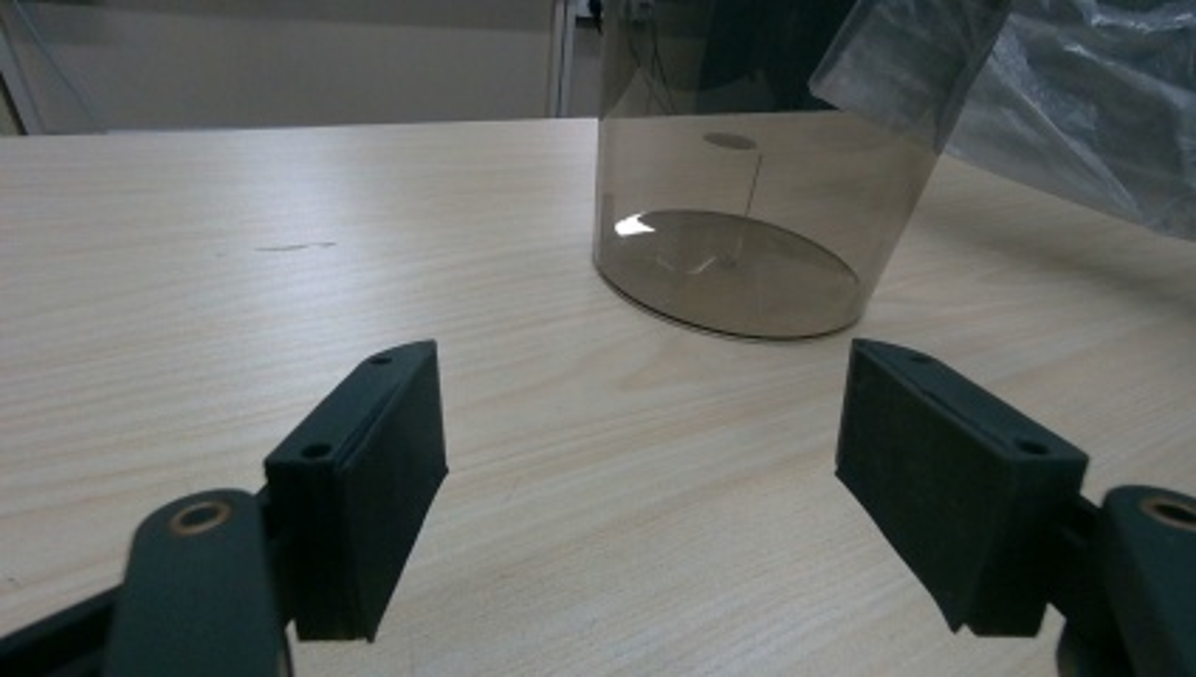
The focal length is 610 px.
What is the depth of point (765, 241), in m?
0.244
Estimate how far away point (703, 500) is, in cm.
19.1
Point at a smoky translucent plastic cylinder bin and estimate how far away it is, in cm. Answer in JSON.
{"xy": [757, 190], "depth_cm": 23.2}
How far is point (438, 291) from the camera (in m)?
0.278
